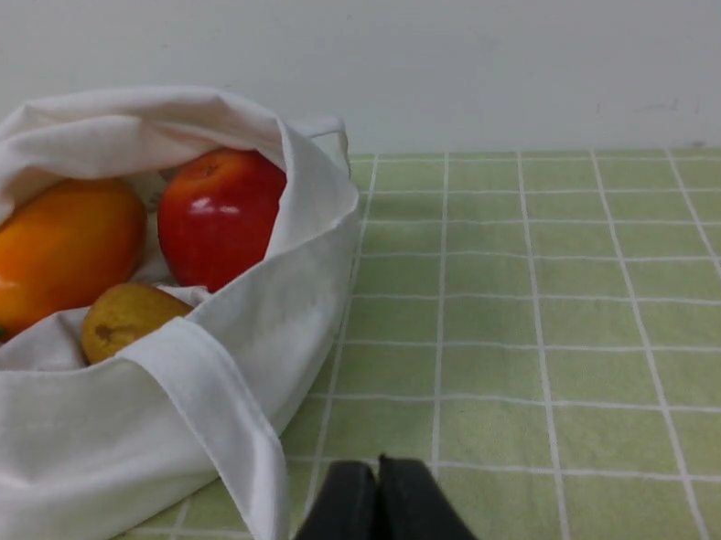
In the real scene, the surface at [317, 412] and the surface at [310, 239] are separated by 0.09 metres, point to point.
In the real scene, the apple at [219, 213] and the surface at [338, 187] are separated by 0.07 metres, point to point.
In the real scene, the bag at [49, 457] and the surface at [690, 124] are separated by 0.44 metres, point to point.
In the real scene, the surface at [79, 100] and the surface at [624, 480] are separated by 0.28 metres, point to point.
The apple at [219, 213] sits 0.39 metres from the camera.
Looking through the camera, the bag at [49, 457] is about 0.27 metres away.
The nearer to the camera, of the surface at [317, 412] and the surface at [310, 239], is the surface at [310, 239].
